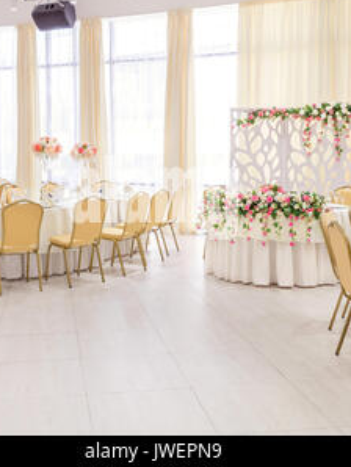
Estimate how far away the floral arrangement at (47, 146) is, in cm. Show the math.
Endpoints: (32, 146), (62, 146)
True size ≈ 38.5 cm
Size in pixels = 62 − 32 = 30 px
Focal length ≈ 580 px
Depth = focal length × true size / size in pixels = 580 × 38.5 / 30 = 744.3 cm
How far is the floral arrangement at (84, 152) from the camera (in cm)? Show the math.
Endpoints: (71, 152), (97, 152)
True size ≈ 37.0 cm
Size in pixels = 97 − 71 = 26 px
Depth = focal length × true size / size in pixels = 580 × 37.0 / 26 = 825.4 cm
